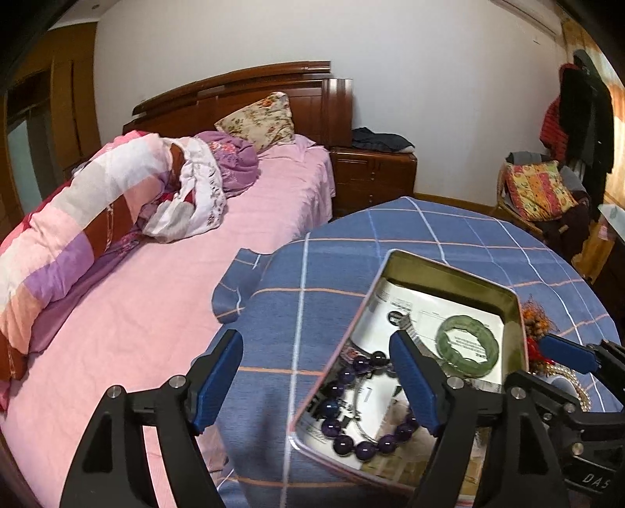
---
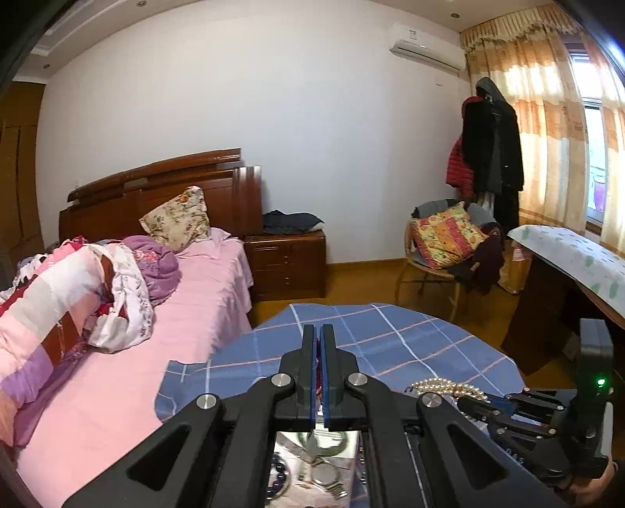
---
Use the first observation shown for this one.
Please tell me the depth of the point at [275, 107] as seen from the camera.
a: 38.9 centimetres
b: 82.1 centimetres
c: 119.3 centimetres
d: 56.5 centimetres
c
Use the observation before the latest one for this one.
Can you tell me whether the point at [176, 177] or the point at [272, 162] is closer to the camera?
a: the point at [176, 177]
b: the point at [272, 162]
a
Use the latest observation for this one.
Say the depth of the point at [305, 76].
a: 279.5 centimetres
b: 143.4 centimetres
b
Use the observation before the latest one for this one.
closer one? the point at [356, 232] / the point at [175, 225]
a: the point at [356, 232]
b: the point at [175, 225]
a
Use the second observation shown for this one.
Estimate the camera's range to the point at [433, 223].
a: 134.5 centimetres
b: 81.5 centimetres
a
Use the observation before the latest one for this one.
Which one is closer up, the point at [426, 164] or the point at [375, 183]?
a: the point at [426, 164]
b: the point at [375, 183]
b
